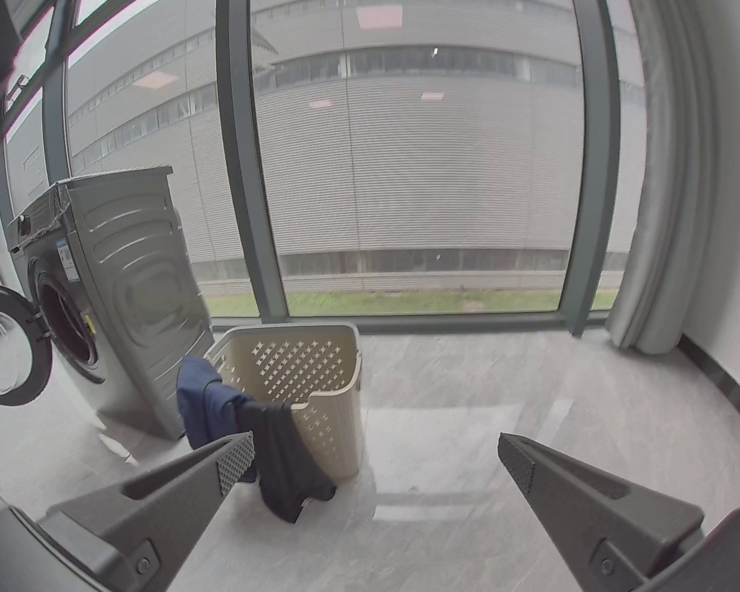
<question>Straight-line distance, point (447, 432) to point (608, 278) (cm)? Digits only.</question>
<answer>111.7</answer>
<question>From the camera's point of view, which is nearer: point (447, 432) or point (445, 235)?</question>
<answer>point (447, 432)</answer>
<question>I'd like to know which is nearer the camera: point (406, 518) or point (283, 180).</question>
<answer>point (406, 518)</answer>
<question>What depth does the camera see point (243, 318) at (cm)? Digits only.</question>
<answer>137.9</answer>
